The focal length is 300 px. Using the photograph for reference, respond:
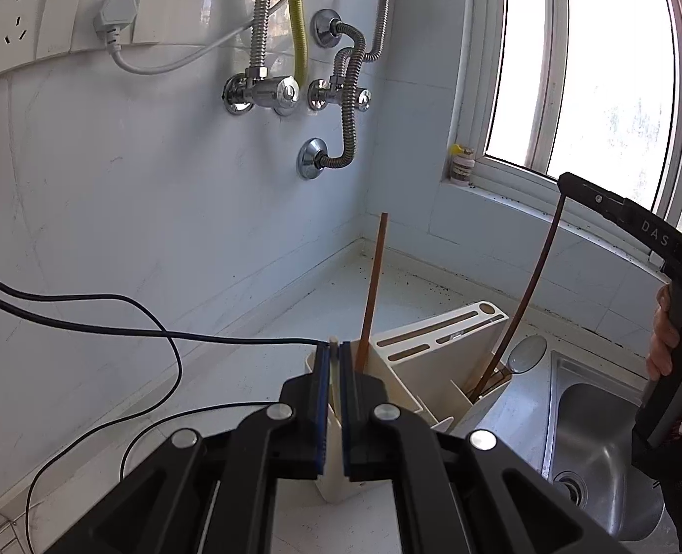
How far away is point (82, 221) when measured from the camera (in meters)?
0.185

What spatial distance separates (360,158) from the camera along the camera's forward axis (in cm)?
55.7

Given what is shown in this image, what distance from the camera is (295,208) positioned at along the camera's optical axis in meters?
0.450

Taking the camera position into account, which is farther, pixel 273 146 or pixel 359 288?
pixel 359 288

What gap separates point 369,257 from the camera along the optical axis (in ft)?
2.310

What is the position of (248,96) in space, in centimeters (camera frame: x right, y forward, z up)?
(-9.3, 25.8, 18.4)

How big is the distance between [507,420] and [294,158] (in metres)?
0.483

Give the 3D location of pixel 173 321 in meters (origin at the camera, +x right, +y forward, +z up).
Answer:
(-0.200, 0.321, -0.053)

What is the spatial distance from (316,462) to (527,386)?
18.94 inches

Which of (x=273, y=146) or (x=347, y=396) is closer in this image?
(x=347, y=396)

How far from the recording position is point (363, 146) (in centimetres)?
55.5

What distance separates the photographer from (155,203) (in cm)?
24.8

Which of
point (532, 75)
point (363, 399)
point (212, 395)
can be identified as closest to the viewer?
point (363, 399)

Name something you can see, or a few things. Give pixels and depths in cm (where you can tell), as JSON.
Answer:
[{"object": "sink", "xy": [594, 449]}, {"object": "white holder", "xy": [446, 370], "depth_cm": 26.9}, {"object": "spoon", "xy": [527, 356], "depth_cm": 26.6}, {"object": "pale chopstick", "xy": [335, 370]}, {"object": "brown stick", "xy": [373, 286], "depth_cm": 22.2}]

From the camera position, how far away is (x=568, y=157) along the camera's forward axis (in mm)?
486

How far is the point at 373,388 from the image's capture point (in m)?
0.091

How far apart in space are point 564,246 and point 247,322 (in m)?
0.585

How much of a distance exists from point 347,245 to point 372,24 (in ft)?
1.524
